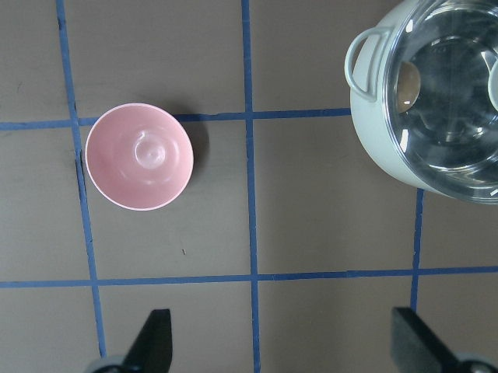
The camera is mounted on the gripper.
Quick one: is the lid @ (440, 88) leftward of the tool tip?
No
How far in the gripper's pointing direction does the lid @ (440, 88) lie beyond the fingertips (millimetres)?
Approximately 310 mm.
